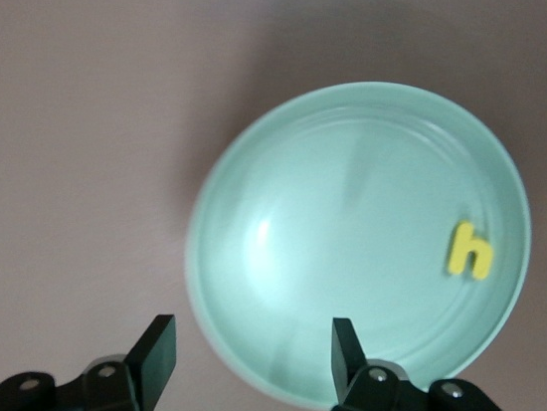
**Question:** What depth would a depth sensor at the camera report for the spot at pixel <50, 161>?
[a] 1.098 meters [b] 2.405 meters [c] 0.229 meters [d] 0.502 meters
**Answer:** [c] 0.229 meters

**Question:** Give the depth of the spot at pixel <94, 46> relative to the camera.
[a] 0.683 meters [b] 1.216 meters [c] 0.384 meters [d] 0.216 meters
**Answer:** [d] 0.216 meters

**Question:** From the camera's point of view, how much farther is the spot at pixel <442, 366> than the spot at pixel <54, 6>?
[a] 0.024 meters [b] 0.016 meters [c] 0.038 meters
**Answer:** [c] 0.038 meters

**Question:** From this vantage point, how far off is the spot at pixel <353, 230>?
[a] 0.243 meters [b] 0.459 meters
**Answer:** [a] 0.243 meters

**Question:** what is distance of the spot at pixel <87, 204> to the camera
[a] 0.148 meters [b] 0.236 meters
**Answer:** [b] 0.236 meters

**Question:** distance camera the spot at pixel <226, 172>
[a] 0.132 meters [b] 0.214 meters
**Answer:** [b] 0.214 meters

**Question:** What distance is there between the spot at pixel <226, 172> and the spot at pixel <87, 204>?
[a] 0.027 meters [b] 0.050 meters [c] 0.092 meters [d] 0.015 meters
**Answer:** [c] 0.092 meters

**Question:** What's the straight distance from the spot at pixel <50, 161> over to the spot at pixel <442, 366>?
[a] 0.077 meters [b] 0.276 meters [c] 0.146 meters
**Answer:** [b] 0.276 meters

